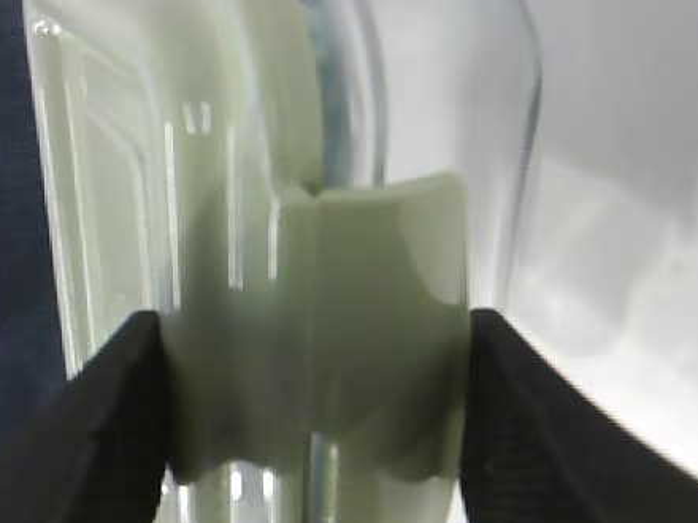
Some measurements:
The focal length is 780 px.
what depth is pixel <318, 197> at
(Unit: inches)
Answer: Approx. 3.4 inches.
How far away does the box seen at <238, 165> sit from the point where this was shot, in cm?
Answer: Approx. 8.9 centimeters.
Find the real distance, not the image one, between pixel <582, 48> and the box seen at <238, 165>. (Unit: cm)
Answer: Approx. 9.1 centimeters.
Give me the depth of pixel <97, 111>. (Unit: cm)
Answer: Approx. 12.6 centimeters.
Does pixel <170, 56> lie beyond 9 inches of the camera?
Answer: No.
